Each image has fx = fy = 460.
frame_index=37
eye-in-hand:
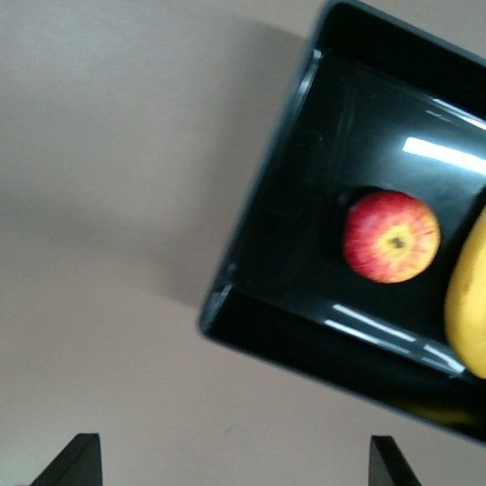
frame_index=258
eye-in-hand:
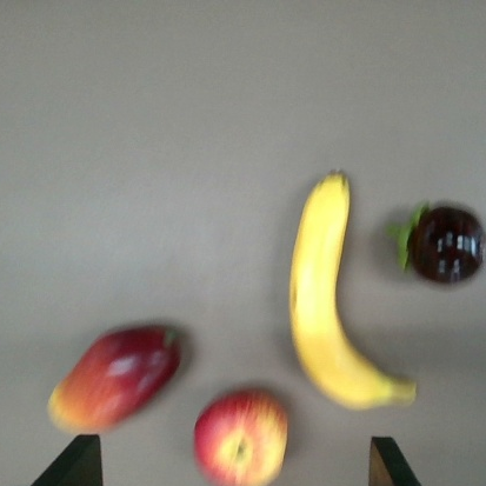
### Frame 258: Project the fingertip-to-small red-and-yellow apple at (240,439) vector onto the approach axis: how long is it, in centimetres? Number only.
17

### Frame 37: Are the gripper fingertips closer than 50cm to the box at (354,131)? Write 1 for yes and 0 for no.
1

